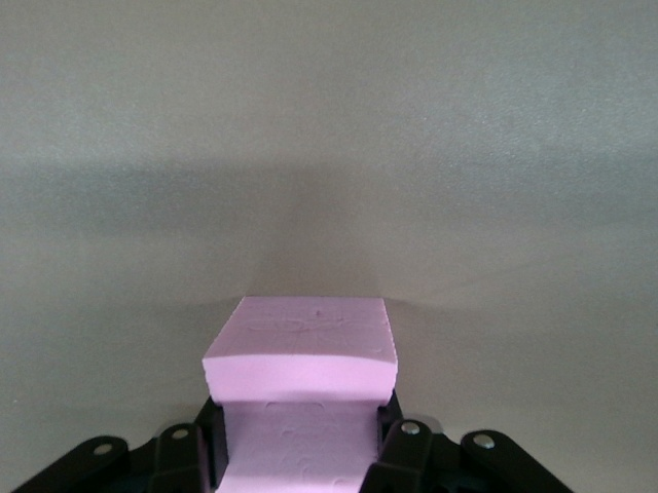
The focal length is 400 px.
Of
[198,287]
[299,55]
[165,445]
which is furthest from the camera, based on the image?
[198,287]

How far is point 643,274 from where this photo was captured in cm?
17.2

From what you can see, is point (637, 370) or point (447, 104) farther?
point (637, 370)

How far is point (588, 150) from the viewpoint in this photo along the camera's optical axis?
162 millimetres

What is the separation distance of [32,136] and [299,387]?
0.156 meters

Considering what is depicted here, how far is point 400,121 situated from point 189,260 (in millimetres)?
110

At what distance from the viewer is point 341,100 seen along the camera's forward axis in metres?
0.161

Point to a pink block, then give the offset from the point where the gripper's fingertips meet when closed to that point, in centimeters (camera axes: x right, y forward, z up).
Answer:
(300,381), offset (0.1, -3.4, 1.6)

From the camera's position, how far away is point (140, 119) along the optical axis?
16.6cm

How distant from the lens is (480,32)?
0.505ft

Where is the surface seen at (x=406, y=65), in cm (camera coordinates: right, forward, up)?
(3.0, 15.8, 7.3)

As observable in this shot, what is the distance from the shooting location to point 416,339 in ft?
0.599

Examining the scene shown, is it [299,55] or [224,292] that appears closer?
[299,55]

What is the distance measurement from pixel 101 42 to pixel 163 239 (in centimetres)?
8.4

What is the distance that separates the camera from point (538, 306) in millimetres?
177

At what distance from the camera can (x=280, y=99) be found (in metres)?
0.162

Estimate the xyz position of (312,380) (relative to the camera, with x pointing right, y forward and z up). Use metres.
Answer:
(-0.006, 0.130, -0.043)

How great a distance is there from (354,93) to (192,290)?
4.38 inches
